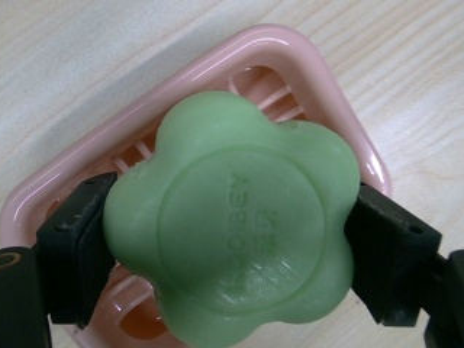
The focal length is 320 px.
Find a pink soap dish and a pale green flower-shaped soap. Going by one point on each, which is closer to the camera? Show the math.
Pink soap dish: pixel (266, 65), depth ≈ 11.3 cm
Pale green flower-shaped soap: pixel (228, 210), depth ≈ 7.2 cm
Comparison: 7.2 < 11.3
Closer to the camera: pale green flower-shaped soap
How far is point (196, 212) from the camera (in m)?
0.07
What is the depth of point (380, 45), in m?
0.14
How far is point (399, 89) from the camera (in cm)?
13.8
